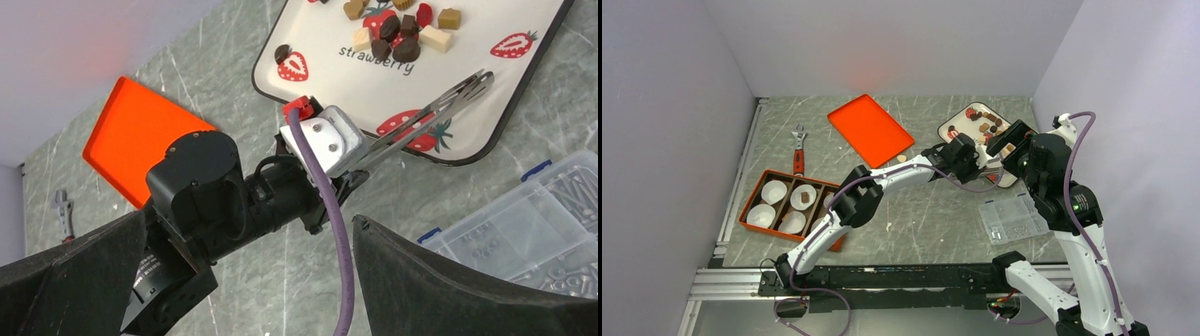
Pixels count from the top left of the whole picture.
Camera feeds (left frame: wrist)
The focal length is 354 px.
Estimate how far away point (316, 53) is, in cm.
53.1
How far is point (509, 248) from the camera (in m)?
0.364
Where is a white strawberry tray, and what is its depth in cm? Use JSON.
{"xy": [477, 141], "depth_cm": 39.7}
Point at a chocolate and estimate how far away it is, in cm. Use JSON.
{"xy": [390, 21], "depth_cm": 46.7}
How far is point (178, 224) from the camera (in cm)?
25.4
